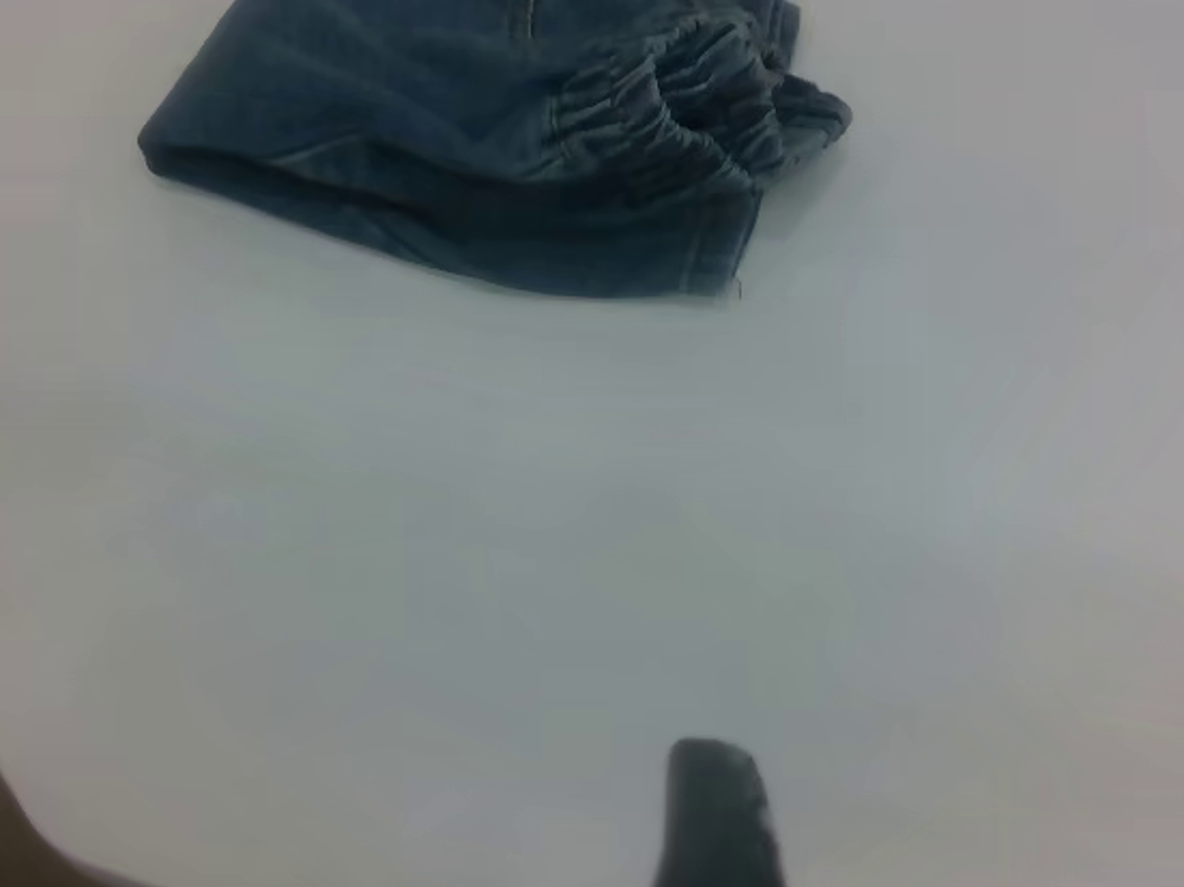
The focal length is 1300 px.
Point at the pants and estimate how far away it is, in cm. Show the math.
Location: (437, 104)
Opposite edges: (145, 125), (847, 125)
Size in the image = 847 - 145 = 702 px
Real size: about 29.2 cm
Depth = focal length * real size / size in the image = 1300 * 29.2 / 702 = 54.1 cm
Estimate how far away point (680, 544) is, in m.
0.470
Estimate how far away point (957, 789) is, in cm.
42.3
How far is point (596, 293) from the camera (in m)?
0.529
